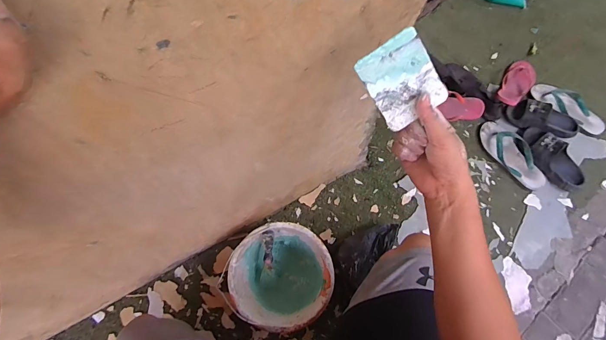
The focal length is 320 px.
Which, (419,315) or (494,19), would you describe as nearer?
(419,315)

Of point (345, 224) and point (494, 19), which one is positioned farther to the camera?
point (494, 19)

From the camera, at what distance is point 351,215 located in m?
0.981

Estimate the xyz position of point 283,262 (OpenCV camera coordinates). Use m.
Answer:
(-0.057, 0.274, 0.945)

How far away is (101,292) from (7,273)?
0.293 metres

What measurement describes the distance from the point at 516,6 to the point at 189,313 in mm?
1645

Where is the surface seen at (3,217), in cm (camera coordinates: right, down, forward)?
(-40.5, 6.5, 42.6)

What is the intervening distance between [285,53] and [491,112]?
0.914m

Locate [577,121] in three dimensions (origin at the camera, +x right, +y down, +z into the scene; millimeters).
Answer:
(946, -167, 1134)

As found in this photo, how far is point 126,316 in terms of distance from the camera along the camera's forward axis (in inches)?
35.49

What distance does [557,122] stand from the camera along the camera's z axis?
1.096m

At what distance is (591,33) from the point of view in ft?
4.394

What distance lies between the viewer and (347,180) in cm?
101.8

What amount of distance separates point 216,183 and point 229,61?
310 millimetres

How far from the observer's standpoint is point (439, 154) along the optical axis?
16.20 inches

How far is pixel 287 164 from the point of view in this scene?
752 millimetres

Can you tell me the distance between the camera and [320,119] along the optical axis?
0.663 meters

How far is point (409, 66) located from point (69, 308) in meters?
0.944

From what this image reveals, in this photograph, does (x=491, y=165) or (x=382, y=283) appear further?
(x=491, y=165)

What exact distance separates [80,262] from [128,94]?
1.498ft

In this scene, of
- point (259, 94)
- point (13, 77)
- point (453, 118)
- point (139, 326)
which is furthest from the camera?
point (453, 118)

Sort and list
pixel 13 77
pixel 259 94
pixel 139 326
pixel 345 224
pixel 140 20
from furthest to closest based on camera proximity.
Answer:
pixel 345 224 → pixel 139 326 → pixel 259 94 → pixel 140 20 → pixel 13 77

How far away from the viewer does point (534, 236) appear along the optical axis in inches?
38.59
